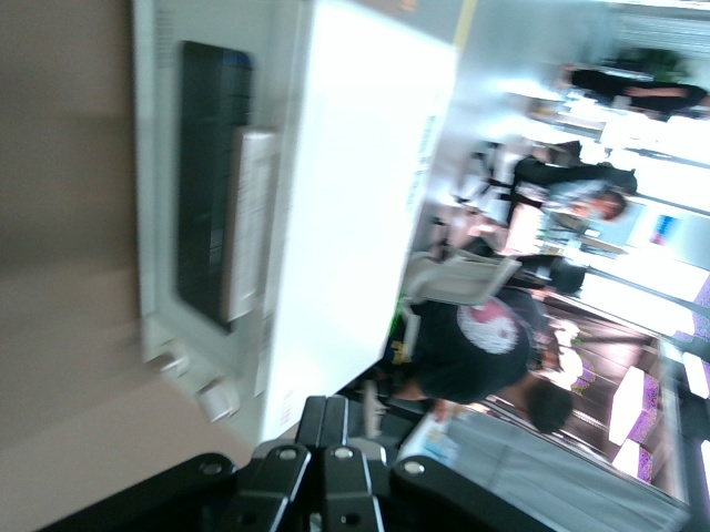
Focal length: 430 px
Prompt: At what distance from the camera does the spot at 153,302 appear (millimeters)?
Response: Around 426 mm.

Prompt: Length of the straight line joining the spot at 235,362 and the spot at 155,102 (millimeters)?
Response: About 229 mm apart.

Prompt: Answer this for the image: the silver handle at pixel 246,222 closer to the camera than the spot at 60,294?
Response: Yes.

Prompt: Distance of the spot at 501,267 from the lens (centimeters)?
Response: Maybe 164.5 cm.

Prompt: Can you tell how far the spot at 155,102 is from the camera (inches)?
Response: The spot at 155,102 sits about 13.9 in away.

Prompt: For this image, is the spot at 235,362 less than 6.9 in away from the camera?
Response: No.

